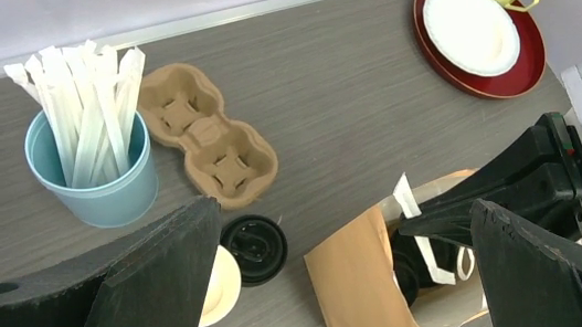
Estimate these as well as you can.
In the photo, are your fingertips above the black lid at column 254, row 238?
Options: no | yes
yes
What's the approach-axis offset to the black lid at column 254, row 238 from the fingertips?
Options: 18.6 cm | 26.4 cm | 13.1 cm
18.6 cm
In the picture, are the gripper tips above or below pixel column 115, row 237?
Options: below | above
above
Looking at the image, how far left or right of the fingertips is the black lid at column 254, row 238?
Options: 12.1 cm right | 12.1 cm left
12.1 cm left
